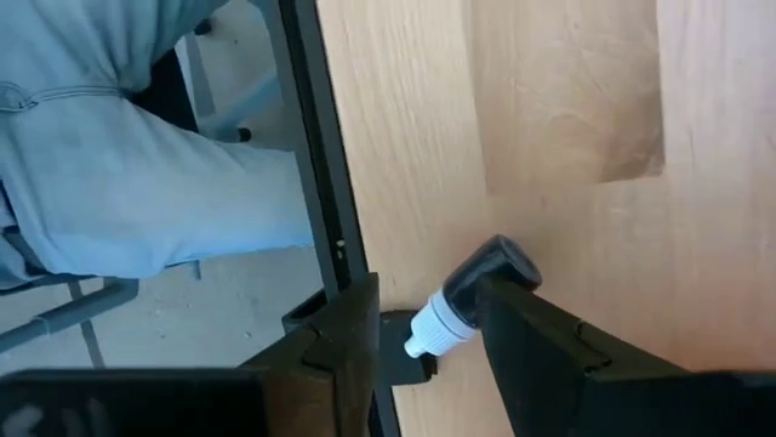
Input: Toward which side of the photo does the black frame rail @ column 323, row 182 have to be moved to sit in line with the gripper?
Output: right
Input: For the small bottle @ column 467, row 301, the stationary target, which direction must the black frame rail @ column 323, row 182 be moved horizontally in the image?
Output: right
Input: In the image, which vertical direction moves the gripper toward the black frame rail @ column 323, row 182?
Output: up
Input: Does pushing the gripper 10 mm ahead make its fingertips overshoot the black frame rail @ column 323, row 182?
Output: no
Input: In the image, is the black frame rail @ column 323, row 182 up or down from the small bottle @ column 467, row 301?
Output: up
